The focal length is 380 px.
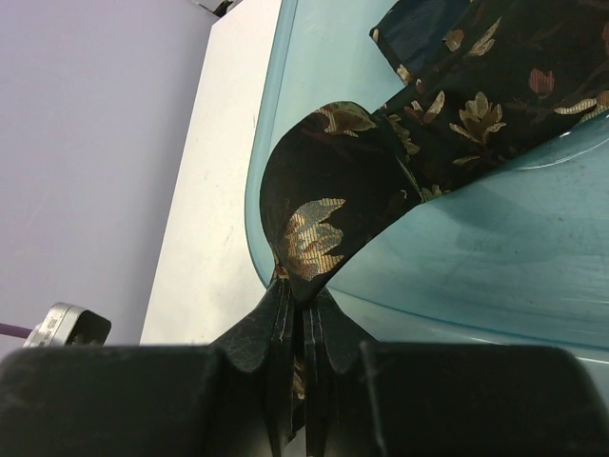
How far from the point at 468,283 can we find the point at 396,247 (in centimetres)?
5.0

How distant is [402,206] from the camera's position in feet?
0.32

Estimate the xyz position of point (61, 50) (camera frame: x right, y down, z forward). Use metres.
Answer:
(-0.319, -0.233, 0.489)

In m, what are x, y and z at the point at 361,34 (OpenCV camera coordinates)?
(0.047, -0.155, 0.299)

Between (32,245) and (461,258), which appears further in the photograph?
(32,245)

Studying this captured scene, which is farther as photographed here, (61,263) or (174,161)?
(174,161)

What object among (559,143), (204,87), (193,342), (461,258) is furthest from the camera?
(204,87)

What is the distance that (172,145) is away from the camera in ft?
1.92

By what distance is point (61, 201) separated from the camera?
1.632 ft

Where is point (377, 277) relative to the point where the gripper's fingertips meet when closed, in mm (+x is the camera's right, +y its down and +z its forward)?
(49, 12, 83)

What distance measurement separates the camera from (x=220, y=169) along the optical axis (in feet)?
1.47

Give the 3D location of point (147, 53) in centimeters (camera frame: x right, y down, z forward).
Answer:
(-23.1, -25.9, 55.4)

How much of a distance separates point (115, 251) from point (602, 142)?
1.835ft

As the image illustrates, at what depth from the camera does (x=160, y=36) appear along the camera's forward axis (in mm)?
565

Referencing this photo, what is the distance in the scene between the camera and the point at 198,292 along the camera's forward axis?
16.38 inches

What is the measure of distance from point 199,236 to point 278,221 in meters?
0.36

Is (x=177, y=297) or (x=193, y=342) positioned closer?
(x=193, y=342)

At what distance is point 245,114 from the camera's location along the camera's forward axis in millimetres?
429

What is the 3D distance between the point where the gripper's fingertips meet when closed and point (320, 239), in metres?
0.05

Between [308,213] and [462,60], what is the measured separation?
128 millimetres

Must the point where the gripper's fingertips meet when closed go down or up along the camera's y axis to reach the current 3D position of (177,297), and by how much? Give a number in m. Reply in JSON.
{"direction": "down", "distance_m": 0.067}

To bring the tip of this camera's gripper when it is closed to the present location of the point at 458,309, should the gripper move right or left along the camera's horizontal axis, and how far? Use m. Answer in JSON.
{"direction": "right", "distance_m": 0.082}

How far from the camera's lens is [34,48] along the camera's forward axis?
1.548 feet

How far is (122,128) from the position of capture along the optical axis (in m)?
0.54

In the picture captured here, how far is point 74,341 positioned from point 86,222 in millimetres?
314

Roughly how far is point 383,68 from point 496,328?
192 millimetres

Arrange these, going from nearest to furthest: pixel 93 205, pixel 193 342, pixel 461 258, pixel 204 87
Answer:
pixel 461 258
pixel 193 342
pixel 93 205
pixel 204 87
